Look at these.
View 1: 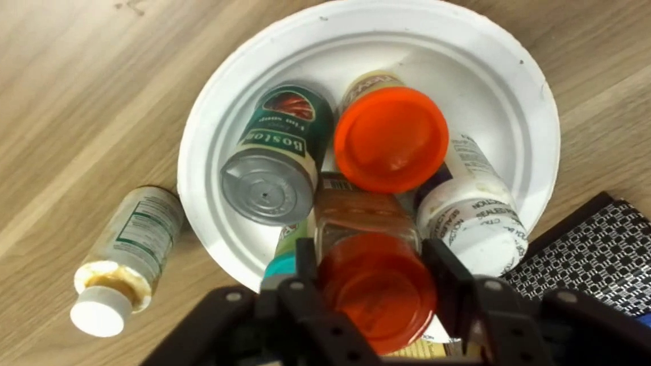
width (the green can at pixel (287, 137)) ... 0.04 m.
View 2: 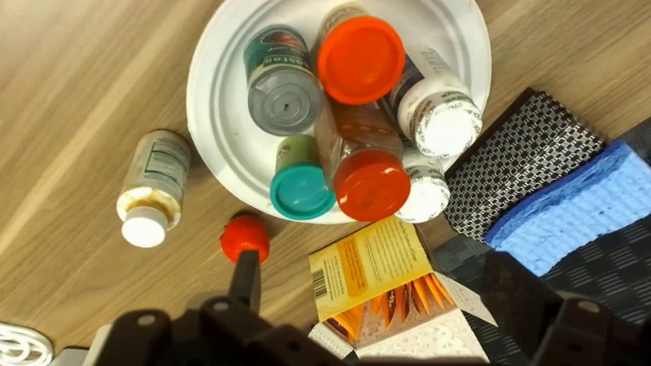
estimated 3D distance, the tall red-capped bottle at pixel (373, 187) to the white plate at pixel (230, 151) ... 0.13 m.
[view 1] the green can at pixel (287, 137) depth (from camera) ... 0.19 m.
